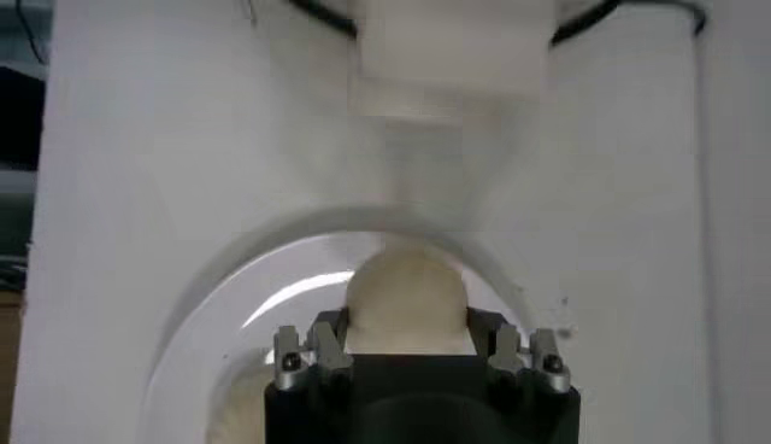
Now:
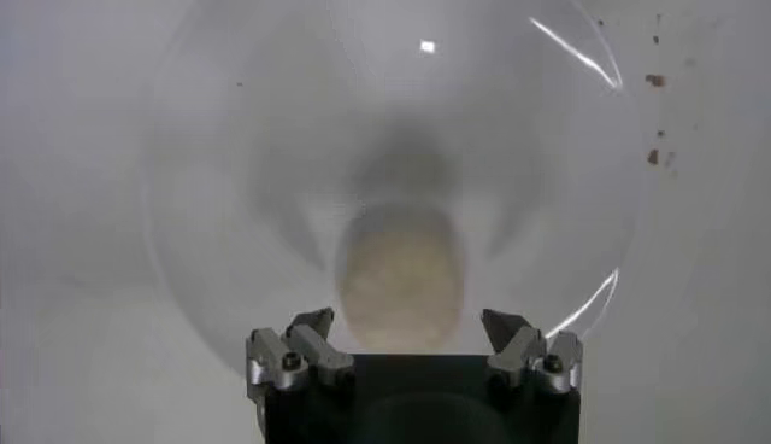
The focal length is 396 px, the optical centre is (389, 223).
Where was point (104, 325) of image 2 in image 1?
out of view
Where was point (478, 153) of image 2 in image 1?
hidden
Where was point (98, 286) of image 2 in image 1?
out of view
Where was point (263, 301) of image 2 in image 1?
out of view
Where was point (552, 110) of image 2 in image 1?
hidden
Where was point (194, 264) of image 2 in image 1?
out of view
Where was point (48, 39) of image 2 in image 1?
[81, 308]
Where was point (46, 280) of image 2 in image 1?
out of view
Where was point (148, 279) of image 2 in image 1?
out of view
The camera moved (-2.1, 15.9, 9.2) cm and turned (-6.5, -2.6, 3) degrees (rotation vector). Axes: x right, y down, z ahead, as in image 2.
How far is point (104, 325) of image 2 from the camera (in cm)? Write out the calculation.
In image 1: out of view, so can't triangulate
Depth ~ 25.1 cm
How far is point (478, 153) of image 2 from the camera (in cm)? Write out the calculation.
In image 1: hidden, so can't triangulate
Depth ~ 26.6 cm
